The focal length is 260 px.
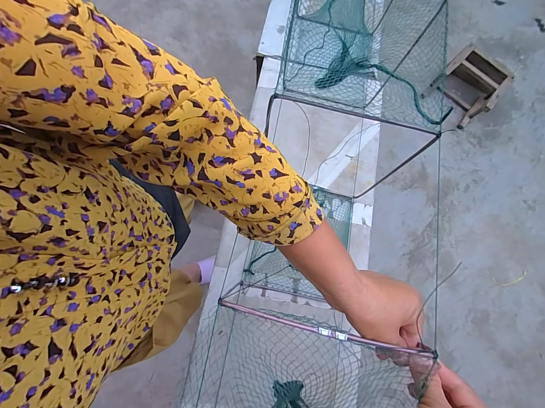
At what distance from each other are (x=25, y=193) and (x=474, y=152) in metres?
1.823

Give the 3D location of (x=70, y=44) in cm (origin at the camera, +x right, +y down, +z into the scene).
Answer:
(-9.9, -7.8, 12.9)

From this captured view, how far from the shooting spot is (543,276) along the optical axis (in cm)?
124.6

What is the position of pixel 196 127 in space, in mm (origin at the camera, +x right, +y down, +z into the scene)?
(-51, -51, 176)

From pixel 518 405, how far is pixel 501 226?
2.565ft

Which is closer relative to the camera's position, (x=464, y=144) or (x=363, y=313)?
(x=363, y=313)

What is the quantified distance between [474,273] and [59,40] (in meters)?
1.599

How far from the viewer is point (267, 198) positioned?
0.200 metres

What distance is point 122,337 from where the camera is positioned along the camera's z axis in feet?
0.873

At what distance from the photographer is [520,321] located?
3.881ft

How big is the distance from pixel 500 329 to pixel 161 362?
146.7 centimetres

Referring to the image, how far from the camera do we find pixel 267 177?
0.199m

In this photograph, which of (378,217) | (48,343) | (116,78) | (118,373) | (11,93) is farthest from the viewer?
(378,217)

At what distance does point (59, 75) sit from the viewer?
0.425ft

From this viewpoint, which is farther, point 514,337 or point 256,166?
point 514,337

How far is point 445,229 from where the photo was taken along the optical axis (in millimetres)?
1309

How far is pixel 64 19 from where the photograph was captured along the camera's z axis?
0.128m

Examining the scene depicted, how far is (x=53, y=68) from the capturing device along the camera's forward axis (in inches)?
5.00

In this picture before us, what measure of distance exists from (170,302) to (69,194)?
0.330 metres

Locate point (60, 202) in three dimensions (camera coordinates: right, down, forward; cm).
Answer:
(-14.9, -0.1, 18.5)

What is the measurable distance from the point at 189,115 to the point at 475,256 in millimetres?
1556

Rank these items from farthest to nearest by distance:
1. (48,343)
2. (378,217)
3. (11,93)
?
(378,217), (48,343), (11,93)

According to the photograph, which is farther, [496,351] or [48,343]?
[496,351]
